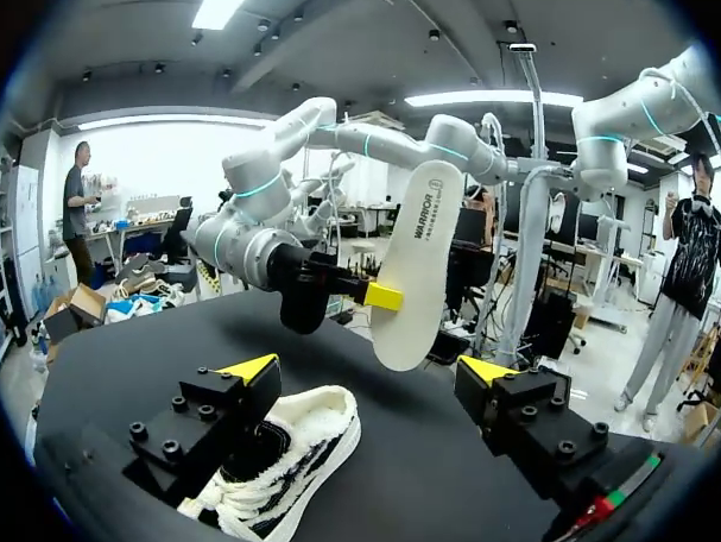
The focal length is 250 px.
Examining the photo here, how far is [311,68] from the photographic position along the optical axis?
124.87 inches

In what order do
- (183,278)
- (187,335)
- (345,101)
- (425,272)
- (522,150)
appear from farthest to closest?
(345,101), (522,150), (183,278), (187,335), (425,272)

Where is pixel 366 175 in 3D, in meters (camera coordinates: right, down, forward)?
(0.137, -2.399, 5.985)

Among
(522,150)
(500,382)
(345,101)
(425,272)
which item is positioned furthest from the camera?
(345,101)

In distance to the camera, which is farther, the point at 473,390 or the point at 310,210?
the point at 310,210

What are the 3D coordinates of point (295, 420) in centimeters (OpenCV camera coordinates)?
(-7.8, 17.5, 25.2)

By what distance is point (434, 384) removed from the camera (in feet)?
1.109

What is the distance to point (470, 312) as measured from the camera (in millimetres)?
2277

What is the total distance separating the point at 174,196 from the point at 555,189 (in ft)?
15.884

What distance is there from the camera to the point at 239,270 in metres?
0.363

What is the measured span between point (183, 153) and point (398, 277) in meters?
4.782

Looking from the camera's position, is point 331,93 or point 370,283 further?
point 331,93

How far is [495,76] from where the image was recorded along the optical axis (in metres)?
2.592

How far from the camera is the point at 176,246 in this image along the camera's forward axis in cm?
286.1

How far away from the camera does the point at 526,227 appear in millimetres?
768

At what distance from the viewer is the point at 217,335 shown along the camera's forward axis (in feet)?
1.407

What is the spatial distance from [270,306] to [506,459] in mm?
564

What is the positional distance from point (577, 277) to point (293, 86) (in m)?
6.474

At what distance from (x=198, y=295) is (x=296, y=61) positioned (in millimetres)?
3726

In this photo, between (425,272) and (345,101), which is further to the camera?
(345,101)

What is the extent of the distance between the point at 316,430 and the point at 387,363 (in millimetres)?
117

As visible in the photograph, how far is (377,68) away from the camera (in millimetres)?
3164

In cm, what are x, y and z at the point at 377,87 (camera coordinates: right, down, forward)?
(28.7, -354.5, 390.3)
